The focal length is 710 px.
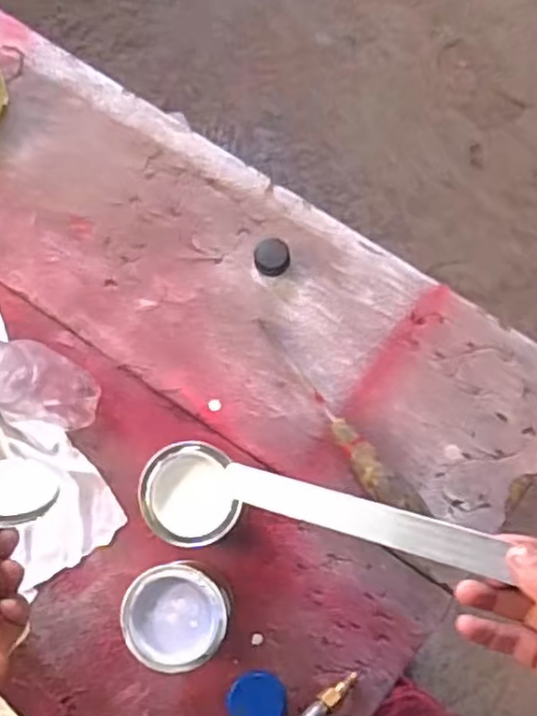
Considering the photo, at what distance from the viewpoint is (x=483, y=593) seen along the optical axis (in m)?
0.421

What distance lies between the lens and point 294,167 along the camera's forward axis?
52.85 inches

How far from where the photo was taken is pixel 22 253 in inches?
24.72

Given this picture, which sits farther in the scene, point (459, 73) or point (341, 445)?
point (459, 73)

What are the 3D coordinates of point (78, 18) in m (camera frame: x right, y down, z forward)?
(-0.368, -0.639, 1.454)

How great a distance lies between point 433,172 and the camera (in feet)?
4.372

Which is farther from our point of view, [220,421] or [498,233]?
[498,233]

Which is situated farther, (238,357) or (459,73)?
(459,73)

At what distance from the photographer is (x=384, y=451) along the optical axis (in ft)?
1.809

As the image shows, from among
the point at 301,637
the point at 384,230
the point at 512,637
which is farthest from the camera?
the point at 384,230

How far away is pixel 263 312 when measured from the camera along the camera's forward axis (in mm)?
603

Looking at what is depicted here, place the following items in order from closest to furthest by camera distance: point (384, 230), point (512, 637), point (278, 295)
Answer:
point (512, 637) → point (278, 295) → point (384, 230)

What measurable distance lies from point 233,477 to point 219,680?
0.568ft

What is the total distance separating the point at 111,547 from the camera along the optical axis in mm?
565

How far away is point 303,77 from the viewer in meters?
1.412

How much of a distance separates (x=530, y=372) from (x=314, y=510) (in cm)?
22.9

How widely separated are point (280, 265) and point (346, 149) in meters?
0.798

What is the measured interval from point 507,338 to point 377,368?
0.107 meters

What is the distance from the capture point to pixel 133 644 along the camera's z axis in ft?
1.572

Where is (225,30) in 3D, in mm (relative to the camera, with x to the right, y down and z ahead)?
(-86, -606, 1451)

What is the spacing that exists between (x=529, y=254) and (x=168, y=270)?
2.859ft

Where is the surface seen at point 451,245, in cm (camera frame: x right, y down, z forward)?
(31.7, -18.8, 131.4)

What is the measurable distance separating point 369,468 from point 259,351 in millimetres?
133
